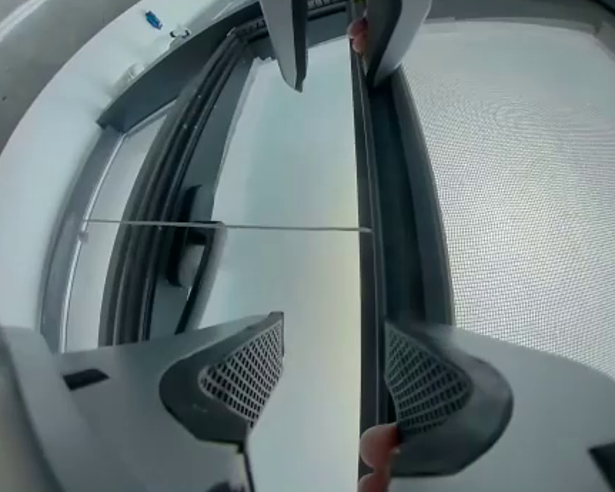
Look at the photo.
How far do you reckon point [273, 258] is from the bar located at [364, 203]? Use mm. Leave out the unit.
137
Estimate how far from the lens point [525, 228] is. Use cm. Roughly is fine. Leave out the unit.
13
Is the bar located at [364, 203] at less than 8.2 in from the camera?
yes
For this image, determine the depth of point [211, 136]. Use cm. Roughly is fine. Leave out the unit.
28
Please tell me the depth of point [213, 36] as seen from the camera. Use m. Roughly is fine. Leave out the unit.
0.32
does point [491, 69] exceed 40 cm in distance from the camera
no
